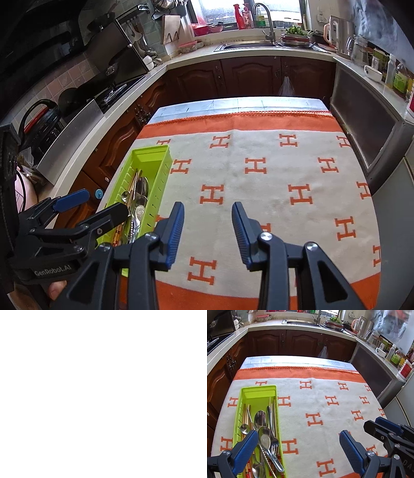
* **which nearer the green tray near (239,421) vs the surface at (314,322):** the green tray near (239,421)
* **the green tray near (239,421) → the surface at (314,322) length:** 1378 millimetres
* **depth reading for the surface at (285,359):** 520 millimetres
* **the surface at (267,317) depth (from camera):** 893 millimetres
* **the surface at (285,359) / the surface at (358,349) distance:** 818 millimetres
* **camera range to the surface at (358,349):** 945 millimetres
* **the surface at (272,468)/the surface at (275,419) closer to camera:** the surface at (272,468)
* **depth at the surface at (223,348):** 361 millimetres
